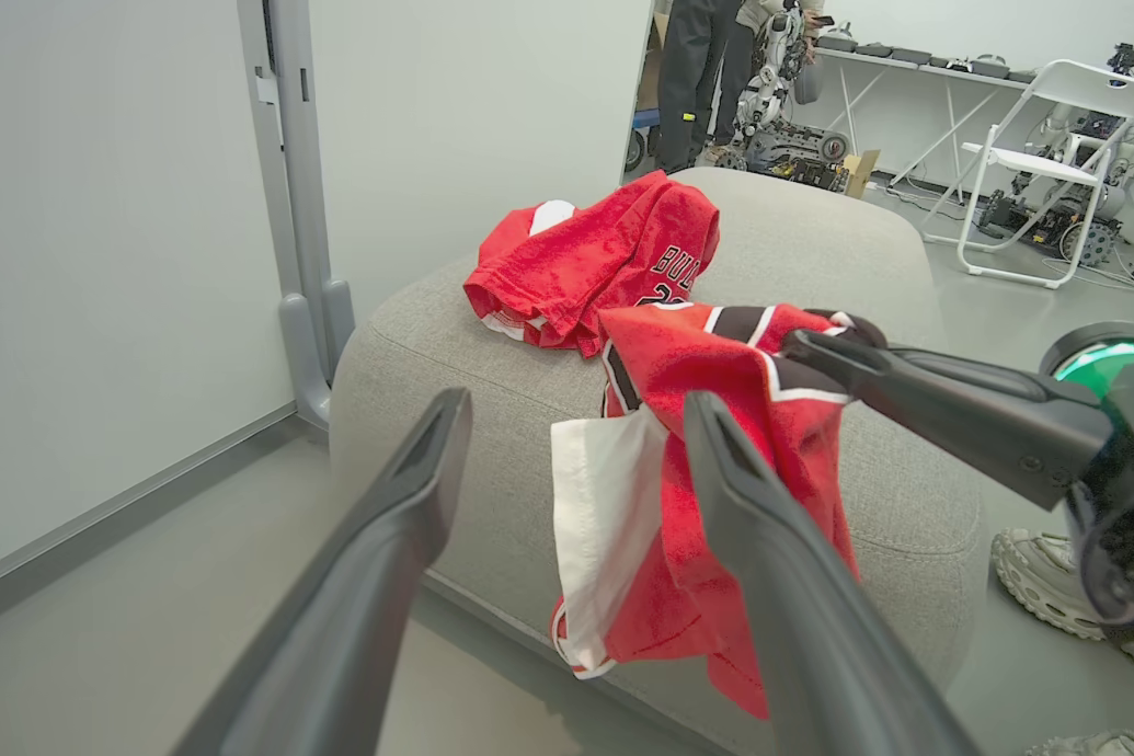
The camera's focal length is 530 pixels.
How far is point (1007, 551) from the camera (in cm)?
71.9
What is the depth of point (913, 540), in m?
0.329
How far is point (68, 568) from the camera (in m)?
0.568
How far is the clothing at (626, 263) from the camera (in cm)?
41.3
